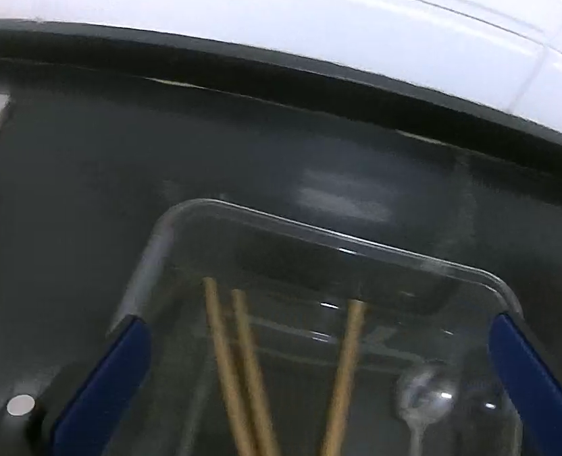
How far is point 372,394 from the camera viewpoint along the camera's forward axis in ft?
0.718

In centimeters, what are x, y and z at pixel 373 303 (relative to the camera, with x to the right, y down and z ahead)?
(5.6, 4.7, 24.6)

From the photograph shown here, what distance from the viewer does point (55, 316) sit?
0.730 feet

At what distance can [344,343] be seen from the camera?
0.233 meters

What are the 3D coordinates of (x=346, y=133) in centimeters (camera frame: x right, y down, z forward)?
(5.3, -7.7, 32.6)

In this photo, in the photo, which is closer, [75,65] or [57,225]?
[57,225]

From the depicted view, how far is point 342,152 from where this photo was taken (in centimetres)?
31.5

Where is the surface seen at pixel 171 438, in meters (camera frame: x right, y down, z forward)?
(-0.060, 0.113, 0.196)

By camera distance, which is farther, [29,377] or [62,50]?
[62,50]

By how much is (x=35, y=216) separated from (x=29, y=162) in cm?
5.2

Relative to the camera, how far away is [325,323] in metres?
0.239

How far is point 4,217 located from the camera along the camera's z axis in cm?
25.1

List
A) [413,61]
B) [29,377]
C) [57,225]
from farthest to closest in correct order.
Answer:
[413,61]
[57,225]
[29,377]

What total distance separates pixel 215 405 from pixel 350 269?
10.7 cm

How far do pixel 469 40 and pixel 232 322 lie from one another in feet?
0.856

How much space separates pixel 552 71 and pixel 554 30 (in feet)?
0.129

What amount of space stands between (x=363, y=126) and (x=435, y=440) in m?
0.246

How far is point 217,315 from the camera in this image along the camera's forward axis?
232 millimetres

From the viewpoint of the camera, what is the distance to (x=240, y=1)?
278mm

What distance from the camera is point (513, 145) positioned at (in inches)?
12.57

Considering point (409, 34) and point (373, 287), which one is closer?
point (373, 287)

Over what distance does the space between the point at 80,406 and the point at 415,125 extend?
1.055ft

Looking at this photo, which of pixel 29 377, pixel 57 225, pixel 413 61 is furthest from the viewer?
pixel 413 61
